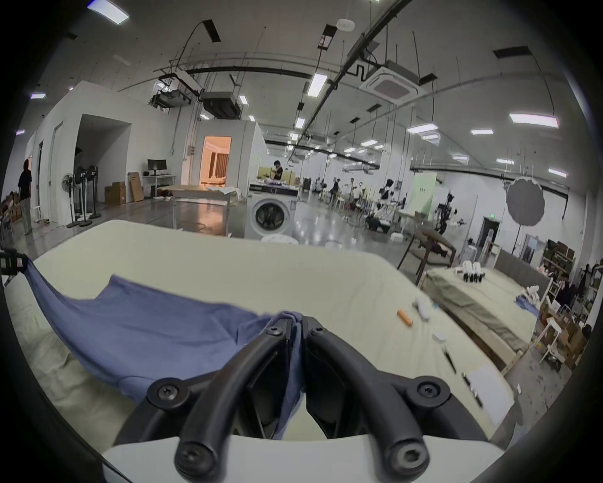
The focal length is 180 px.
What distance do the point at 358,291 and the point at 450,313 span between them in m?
1.149

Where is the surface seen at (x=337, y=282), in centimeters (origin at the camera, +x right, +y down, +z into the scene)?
(14.7, 16.7, 71.7)

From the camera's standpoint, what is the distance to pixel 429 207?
13.783 feet

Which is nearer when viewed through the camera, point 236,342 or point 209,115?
point 236,342

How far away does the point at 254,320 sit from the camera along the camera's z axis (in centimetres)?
39.1

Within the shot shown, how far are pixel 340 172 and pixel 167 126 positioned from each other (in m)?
7.607

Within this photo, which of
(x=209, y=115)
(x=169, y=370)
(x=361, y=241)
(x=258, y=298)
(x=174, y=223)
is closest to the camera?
(x=169, y=370)

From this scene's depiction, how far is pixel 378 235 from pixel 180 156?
23.160ft

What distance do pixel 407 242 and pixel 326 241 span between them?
2755mm

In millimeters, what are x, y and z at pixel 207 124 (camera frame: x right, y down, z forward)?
(-3668, -4583, 5354)

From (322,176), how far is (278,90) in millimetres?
4748

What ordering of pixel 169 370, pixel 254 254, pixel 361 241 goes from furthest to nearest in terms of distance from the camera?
pixel 361 241, pixel 254 254, pixel 169 370

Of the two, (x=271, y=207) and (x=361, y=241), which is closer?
(x=271, y=207)

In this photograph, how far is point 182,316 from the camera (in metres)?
0.375

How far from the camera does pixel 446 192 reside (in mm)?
3946

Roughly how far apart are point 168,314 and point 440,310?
0.988 meters

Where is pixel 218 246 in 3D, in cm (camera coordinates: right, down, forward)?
(-42.8, 2.1, 85.4)

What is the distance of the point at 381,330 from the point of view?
1.536ft

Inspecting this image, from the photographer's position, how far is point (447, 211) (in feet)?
10.374

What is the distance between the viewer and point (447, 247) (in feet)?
6.031

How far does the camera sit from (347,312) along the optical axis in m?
0.541

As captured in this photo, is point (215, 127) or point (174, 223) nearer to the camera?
point (174, 223)

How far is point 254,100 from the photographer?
22.622 feet
